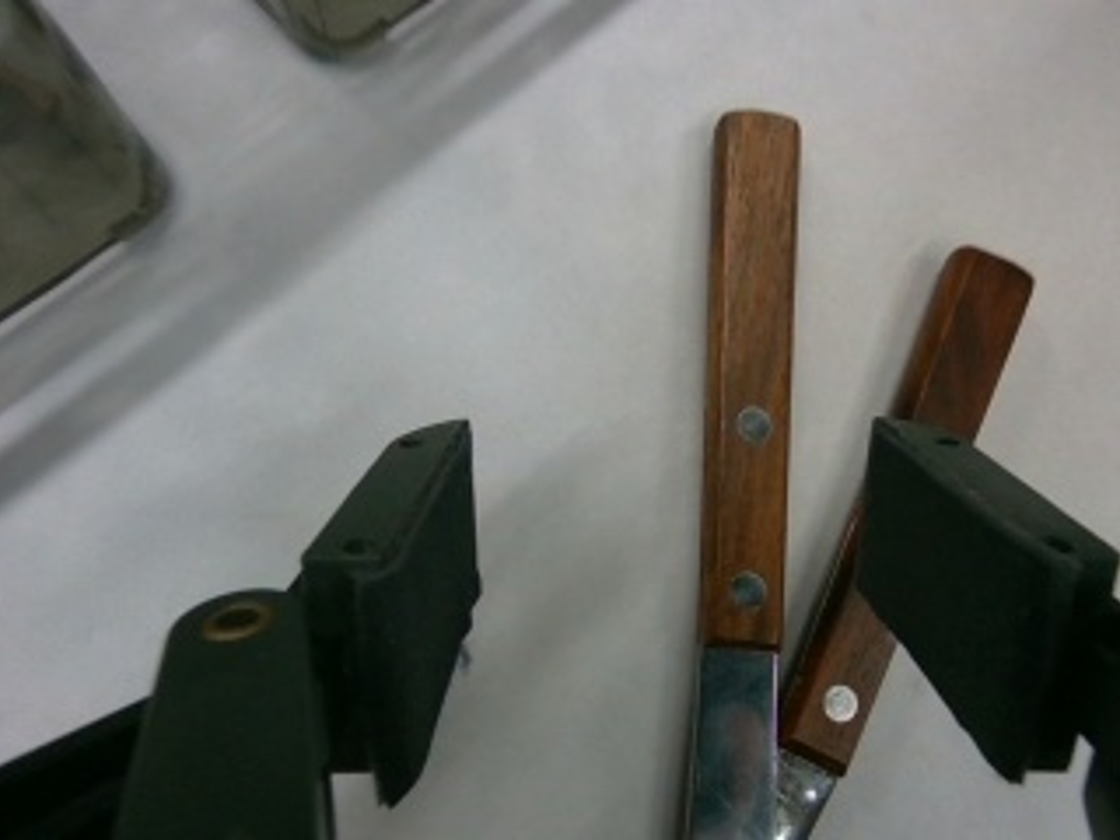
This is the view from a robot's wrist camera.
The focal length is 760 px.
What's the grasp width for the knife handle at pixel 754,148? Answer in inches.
0.6 inches.
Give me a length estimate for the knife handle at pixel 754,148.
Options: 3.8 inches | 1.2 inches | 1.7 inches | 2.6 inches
3.8 inches
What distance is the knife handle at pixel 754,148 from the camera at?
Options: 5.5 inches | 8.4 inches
5.5 inches
